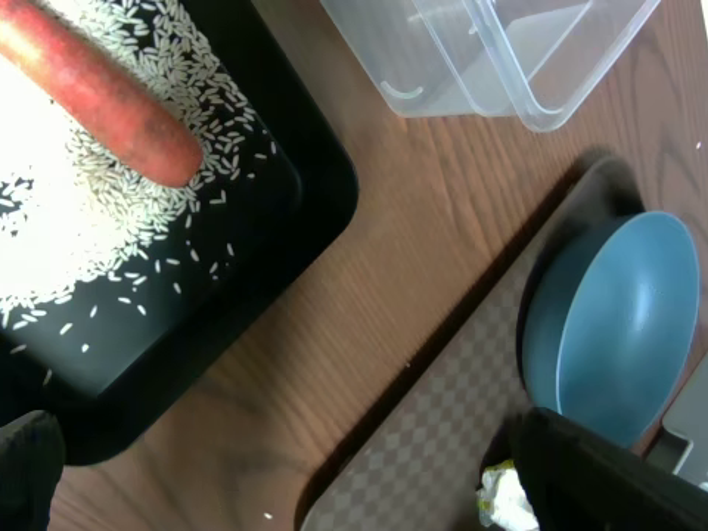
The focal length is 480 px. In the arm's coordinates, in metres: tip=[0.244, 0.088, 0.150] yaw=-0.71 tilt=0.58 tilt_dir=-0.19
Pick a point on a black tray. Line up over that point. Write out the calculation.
Black tray: pixel (111, 390)
Going straight down, the gripper lands at: (126, 283)
Offset right in the image ~ -0.011 m
Offset up in the image ~ -0.052 m
Image right, in the arm's axes = (cos(yaw), sin(yaw)) = (cos(-0.71), sin(-0.71)) = (0.758, -0.652)
Image up, in the arm's axes = (-sin(yaw), cos(yaw)) = (0.652, 0.758)
Move = offset right * image right + offset up * image up = -0.011 * (0.758, -0.652) + (-0.052) * (0.652, 0.758) = (-0.042, -0.032) m
Goal = tip + move = (0.244, 0.088) + (-0.042, -0.032) = (0.202, 0.056) m
Length of the move = sqrt((-0.042)**2 + (-0.032)**2) = 0.053 m
Lined up before moving (within 0.02 m)? 0.053 >= 0.02, so no
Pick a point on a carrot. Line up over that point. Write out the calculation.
Carrot: pixel (111, 103)
Going straight down, the gripper lands at: (126, 283)
Offset right in the image ~ -0.008 m
Offset up in the image ~ 0.078 m
Image right, in the arm's axes = (cos(yaw), sin(yaw)) = (cos(-0.71), sin(-0.71)) = (0.758, -0.652)
Image up, in the arm's axes = (-sin(yaw), cos(yaw)) = (0.652, 0.758)
Move = offset right * image right + offset up * image up = -0.008 * (0.758, -0.652) + 0.078 * (0.652, 0.758) = (0.045, 0.064) m
Goal = tip + move = (0.244, 0.088) + (0.045, 0.064) = (0.289, 0.152) m
Length of the move = sqrt(0.045**2 + 0.064**2) = 0.078 m
Lined up before moving (within 0.02 m)? 0.078 >= 0.02, so no
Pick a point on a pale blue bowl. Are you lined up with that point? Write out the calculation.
Pale blue bowl: pixel (615, 301)
Going straight down, the gripper lands at: (126, 283)
Offset right in the image ~ 0.415 m
Offset up in the image ~ -0.056 m
Image right, in the arm's axes = (cos(yaw), sin(yaw)) = (cos(-0.71), sin(-0.71)) = (0.758, -0.652)
Image up, in the arm's axes = (-sin(yaw), cos(yaw)) = (0.652, 0.758)
Move = offset right * image right + offset up * image up = 0.415 * (0.758, -0.652) + (-0.056) * (0.652, 0.758) = (0.278, -0.313) m
Goal = tip + move = (0.244, 0.088) + (0.278, -0.313) = (0.522, -0.225) m
Length of the move = sqrt(0.278**2 + (-0.313)**2) = 0.419 m
Lined up (within 0.02 m)? 0.419 >= 0.02, so no
